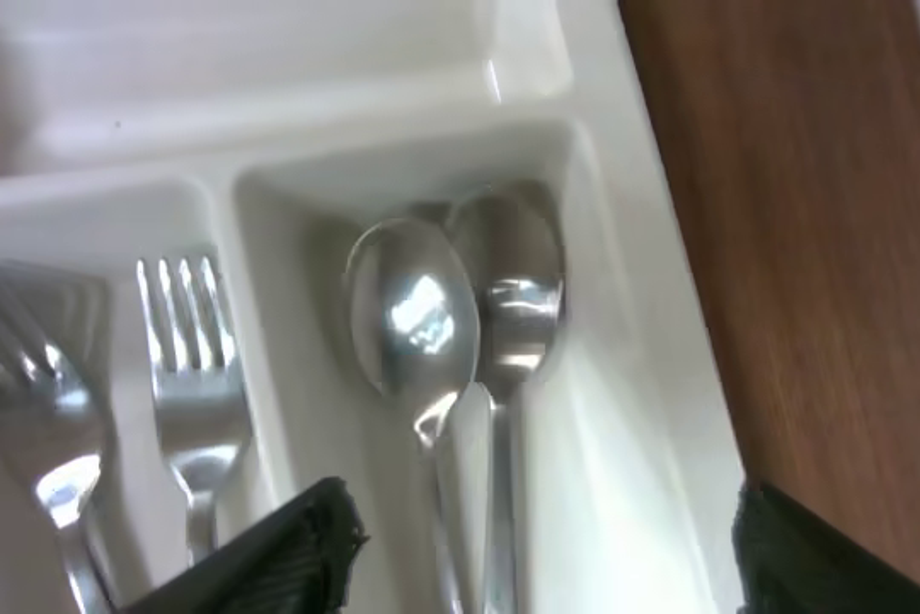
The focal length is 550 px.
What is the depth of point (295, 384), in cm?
16.2
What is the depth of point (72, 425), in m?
0.167
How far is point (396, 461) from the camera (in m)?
0.184
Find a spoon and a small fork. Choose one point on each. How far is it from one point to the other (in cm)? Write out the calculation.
Spoon: pixel (414, 326), depth ≈ 18.3 cm
Small fork: pixel (198, 389), depth ≈ 16.7 cm
Gap across the image ≈ 6.6 cm
Depth gap = 18.3 - 16.7 = 1.6 cm
Distance = √(gap across the image² + depth gap²) = √(6.6² + 1.6²) = 6.8 cm
